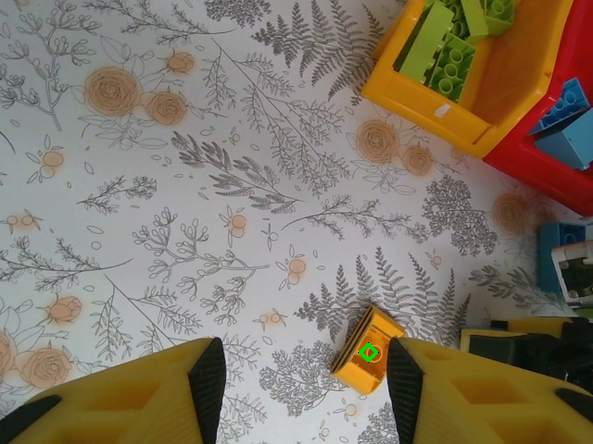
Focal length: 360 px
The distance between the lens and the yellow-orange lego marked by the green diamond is 272mm.
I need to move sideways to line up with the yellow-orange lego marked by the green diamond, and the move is 50mm right.
